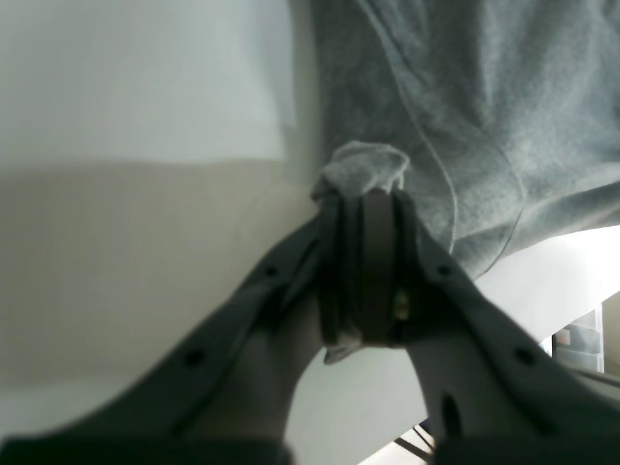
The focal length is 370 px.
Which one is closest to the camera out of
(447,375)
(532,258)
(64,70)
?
(447,375)

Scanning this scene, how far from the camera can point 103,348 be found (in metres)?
0.153

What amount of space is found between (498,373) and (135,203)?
146 mm

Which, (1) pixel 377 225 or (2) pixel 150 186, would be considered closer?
(1) pixel 377 225

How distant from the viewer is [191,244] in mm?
167

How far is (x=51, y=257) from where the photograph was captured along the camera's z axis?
0.147 m

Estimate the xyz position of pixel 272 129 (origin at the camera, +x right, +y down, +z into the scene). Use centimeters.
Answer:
(-1.7, -5.0, 18.2)

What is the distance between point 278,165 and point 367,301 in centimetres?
10.7

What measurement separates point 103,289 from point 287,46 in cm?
13.6

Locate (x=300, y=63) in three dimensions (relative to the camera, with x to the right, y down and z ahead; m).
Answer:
(-0.004, -0.084, 0.186)

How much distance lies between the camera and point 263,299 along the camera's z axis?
7.8 centimetres

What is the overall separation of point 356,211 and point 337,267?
1.7 centimetres

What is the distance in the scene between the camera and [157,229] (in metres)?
0.161

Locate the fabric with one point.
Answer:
[364,168]

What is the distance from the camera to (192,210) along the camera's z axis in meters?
0.167

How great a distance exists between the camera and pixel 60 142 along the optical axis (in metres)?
0.148

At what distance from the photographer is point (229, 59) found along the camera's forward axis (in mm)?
173
